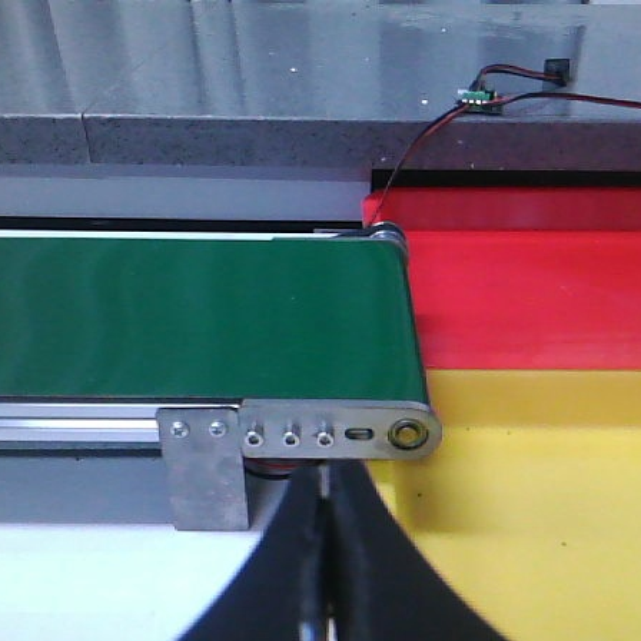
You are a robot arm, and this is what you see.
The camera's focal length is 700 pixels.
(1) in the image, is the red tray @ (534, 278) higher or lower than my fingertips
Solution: The red tray @ (534, 278) is higher in the image.
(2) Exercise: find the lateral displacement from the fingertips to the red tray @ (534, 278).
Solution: Looks like 14.8 centimeters right.
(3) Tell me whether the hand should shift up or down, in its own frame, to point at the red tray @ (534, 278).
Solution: In the gripper frame, the vertical direction toward the red tray @ (534, 278) is down.
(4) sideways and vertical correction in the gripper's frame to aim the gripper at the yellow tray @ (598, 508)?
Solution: The gripper should go 12.2 centimeters right and 12.1 centimeters down.
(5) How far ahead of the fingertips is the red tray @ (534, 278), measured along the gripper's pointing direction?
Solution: 39.6 centimeters along the approach axis.
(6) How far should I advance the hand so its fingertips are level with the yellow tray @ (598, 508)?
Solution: Looks like 17.8 centimeters.
